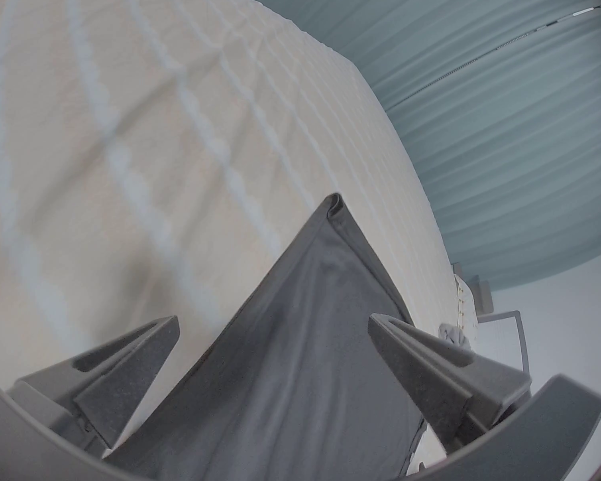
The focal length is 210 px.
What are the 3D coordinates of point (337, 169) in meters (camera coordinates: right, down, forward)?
(0.056, -0.104, 0.293)

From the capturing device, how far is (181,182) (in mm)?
123

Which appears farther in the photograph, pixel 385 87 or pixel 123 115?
pixel 385 87

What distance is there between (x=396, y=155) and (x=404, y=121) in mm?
736

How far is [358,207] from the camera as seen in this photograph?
0.31 metres

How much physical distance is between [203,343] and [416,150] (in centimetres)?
157.1

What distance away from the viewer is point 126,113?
3.74 inches

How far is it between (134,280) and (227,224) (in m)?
0.07

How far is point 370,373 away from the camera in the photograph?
23.5cm

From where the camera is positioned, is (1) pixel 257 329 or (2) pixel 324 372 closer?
(1) pixel 257 329

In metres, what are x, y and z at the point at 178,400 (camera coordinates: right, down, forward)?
(-0.067, 0.096, 0.091)

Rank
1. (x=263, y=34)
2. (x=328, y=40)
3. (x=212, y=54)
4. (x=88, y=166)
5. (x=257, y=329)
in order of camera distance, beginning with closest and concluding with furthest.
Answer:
1. (x=88, y=166)
2. (x=257, y=329)
3. (x=212, y=54)
4. (x=263, y=34)
5. (x=328, y=40)

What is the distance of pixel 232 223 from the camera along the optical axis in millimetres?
148

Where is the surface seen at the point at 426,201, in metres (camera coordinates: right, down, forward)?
(0.683, -0.195, 1.020)

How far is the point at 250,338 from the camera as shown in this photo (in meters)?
0.14

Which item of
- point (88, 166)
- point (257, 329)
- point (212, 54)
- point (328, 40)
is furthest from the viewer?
point (328, 40)

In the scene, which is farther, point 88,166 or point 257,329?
point 257,329

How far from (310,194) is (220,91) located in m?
0.15

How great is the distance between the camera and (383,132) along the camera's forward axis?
68.0 centimetres

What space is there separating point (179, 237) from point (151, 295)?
40mm

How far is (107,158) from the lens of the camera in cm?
8.6

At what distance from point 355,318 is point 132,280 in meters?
0.21

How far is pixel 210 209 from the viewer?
13.7 cm
